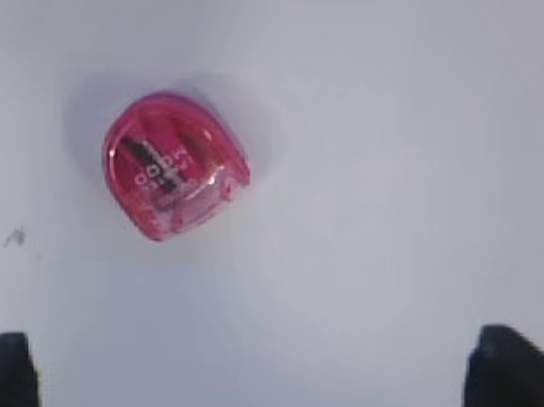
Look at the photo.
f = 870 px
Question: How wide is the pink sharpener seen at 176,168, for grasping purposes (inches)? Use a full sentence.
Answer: Edge to edge, the pink sharpener seen at 176,168 spans 1.5 inches.

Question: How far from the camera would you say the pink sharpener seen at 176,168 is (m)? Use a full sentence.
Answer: Looking through the camera, the pink sharpener seen at 176,168 is about 0.251 meters away.

